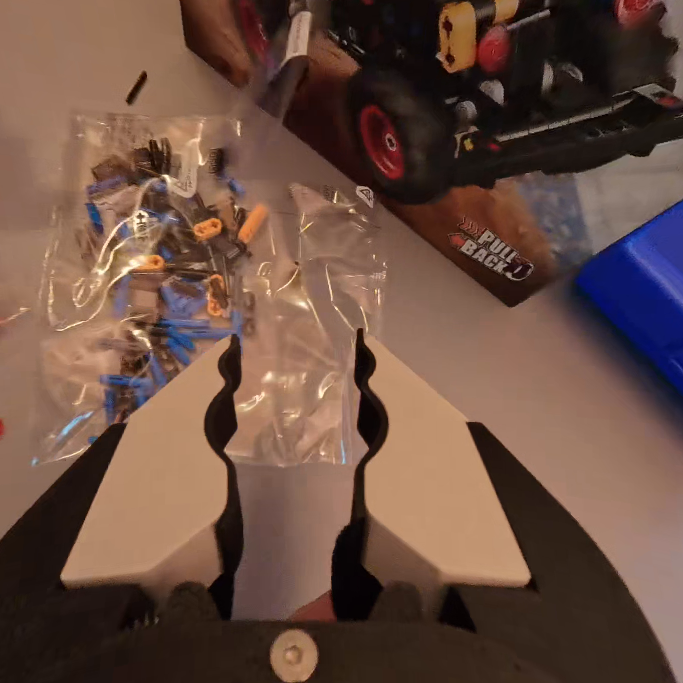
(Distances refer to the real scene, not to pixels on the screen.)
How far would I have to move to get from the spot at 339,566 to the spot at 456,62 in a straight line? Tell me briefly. Roughly 22 centimetres in a straight line.
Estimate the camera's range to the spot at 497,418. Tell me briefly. Maybe 23 centimetres.
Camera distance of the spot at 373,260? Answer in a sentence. The spot at 373,260 sits about 24 centimetres away.
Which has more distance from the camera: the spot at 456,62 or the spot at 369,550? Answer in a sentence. The spot at 456,62 is farther.
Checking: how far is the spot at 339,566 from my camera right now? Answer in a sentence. The camera is 18 centimetres from the spot at 339,566.
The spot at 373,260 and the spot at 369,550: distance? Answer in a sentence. I get 19 centimetres.
